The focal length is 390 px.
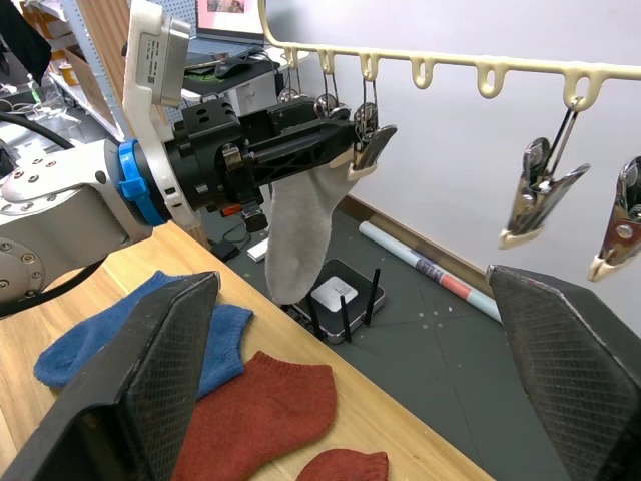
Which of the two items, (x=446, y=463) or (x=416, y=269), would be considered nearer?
(x=446, y=463)

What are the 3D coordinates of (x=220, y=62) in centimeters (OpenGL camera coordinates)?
(-27.9, 49.4, -108.4)

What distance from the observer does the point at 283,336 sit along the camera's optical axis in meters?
0.375

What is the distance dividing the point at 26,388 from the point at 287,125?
34.0 centimetres

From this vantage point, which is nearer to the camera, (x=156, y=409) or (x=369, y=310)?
(x=156, y=409)

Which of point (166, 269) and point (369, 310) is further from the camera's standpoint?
point (369, 310)

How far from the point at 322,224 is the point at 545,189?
165mm

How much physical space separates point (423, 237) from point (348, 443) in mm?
1087

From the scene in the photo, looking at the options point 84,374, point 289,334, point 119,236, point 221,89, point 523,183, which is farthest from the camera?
point 221,89

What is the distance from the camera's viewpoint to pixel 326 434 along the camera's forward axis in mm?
306

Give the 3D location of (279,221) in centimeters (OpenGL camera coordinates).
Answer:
(-3.0, 1.2, -28.5)

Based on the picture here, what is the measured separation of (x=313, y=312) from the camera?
3.463ft

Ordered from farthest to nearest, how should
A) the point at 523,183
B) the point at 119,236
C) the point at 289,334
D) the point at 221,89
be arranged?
the point at 221,89 → the point at 289,334 → the point at 119,236 → the point at 523,183

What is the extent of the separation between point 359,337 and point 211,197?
3.042 ft

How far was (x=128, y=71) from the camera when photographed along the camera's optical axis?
0.603 ft

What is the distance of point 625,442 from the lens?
0.200ft

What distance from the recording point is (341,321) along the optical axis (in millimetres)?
1085

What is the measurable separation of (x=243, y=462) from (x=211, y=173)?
21.2 centimetres

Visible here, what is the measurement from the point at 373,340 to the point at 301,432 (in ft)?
2.623

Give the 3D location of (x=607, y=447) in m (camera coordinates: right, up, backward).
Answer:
(0.047, -0.034, -0.064)

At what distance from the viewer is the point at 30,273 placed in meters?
0.203

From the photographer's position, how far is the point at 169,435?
0.072 m

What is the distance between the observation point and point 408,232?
1375 millimetres
